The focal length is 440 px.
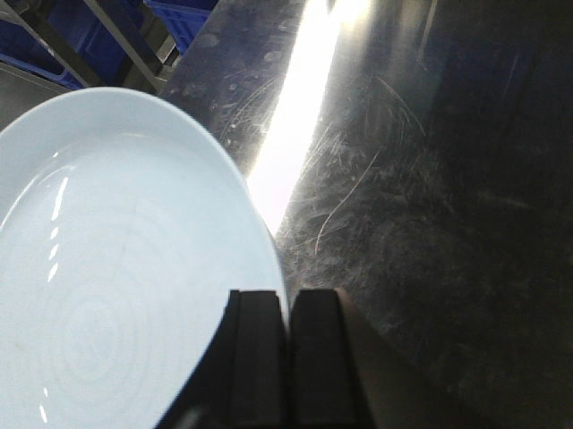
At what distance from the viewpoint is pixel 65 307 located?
0.527ft

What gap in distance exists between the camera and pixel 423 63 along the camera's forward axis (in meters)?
0.311

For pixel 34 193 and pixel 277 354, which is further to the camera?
pixel 34 193

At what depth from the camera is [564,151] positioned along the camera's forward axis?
0.927ft

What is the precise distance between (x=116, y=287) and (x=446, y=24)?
11.75 inches

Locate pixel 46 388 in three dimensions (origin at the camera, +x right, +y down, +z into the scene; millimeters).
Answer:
(-83, 66, 155)

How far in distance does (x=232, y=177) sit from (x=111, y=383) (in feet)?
0.260

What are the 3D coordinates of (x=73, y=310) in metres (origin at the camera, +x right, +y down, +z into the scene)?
(-0.076, 0.040, 0.160)

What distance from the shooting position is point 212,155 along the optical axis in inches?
5.66

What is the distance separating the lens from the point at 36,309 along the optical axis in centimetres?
16.4

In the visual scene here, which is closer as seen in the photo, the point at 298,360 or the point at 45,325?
the point at 298,360

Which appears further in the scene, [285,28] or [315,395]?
[285,28]

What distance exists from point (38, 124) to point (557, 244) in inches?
10.37

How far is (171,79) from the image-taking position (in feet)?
1.004

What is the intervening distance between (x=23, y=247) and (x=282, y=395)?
5.30 inches

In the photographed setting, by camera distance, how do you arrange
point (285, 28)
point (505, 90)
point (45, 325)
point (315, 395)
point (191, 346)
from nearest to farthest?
point (315, 395), point (191, 346), point (45, 325), point (505, 90), point (285, 28)

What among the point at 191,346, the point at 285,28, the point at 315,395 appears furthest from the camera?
the point at 285,28

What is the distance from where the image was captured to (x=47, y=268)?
0.166 m

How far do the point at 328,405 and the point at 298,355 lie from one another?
0.013 metres

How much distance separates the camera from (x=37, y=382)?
15.7 centimetres

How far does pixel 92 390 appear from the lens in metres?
0.148

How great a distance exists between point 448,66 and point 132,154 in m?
0.238

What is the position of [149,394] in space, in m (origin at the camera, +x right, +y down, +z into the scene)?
(-0.042, 0.060, 0.137)
